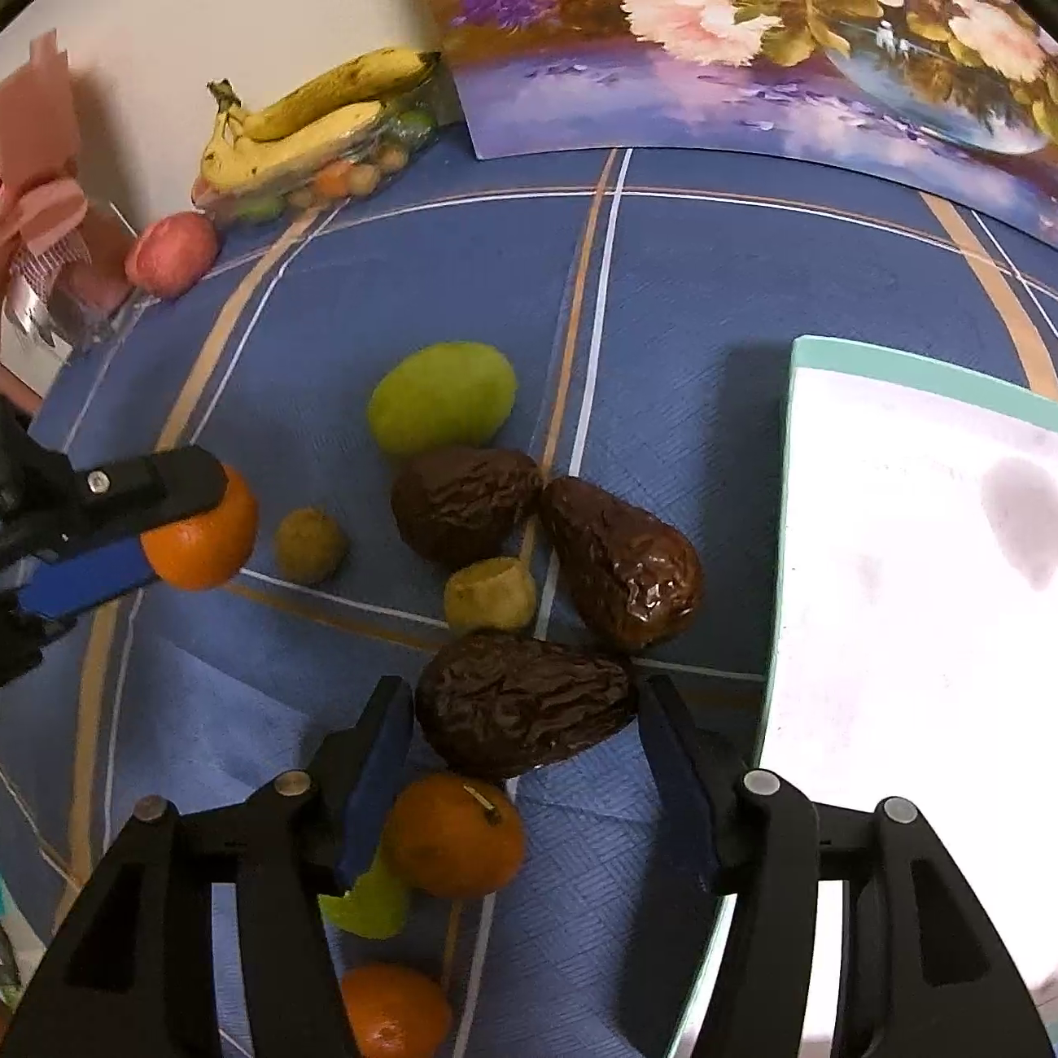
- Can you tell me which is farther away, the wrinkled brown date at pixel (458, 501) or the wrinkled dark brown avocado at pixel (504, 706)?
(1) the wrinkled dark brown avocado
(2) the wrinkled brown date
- (2)
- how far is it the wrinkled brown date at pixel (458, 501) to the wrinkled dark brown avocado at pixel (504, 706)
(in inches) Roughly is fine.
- 2 in
